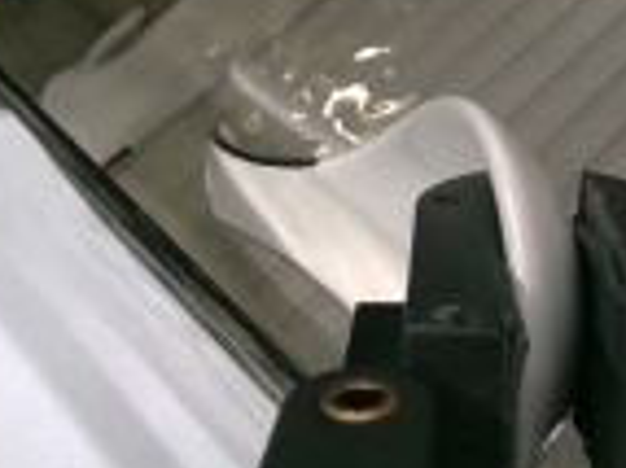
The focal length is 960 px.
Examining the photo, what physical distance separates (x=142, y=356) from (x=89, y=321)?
0.048ft

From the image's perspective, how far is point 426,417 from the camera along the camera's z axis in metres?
0.068

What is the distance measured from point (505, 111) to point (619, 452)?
13.9 centimetres

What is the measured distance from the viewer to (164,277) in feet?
0.664

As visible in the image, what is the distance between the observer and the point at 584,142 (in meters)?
0.200

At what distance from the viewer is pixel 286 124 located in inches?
8.51

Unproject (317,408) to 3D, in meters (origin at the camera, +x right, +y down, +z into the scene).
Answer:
(0.001, 0.013, 0.071)

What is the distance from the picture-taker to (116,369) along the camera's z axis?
198 millimetres

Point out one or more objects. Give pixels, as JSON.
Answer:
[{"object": "white plastic spoon", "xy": [365, 190]}]

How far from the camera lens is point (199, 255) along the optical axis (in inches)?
8.06

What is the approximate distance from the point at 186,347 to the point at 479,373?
0.129 metres

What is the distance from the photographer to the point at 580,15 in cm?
21.5

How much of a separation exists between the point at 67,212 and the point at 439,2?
0.098 metres

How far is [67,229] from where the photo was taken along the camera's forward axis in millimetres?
215

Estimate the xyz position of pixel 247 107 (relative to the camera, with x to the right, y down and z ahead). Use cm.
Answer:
(-1.4, -2.9, 22.0)
